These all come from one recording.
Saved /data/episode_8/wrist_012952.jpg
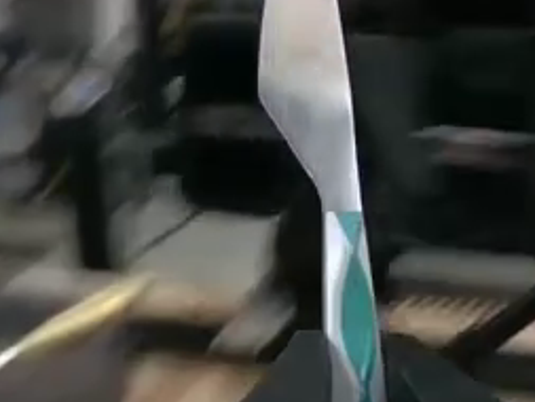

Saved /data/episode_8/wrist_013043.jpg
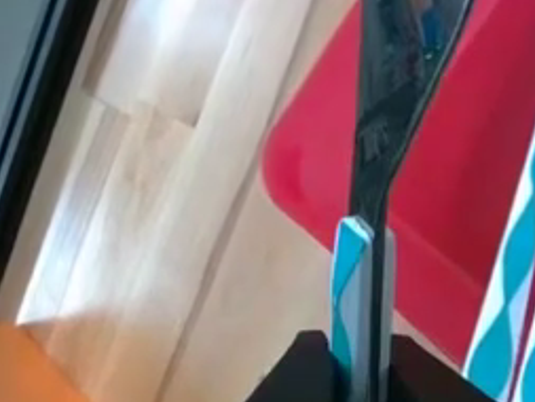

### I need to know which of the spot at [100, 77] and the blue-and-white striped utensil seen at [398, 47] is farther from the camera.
spot at [100, 77]

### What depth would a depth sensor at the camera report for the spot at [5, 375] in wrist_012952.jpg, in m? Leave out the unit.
0.54

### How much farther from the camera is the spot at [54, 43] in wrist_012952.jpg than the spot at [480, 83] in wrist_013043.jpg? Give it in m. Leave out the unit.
4.02

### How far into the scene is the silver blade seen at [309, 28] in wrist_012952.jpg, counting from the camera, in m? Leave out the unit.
0.14

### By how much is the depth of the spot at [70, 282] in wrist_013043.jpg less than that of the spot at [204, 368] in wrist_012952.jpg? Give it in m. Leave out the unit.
0.28

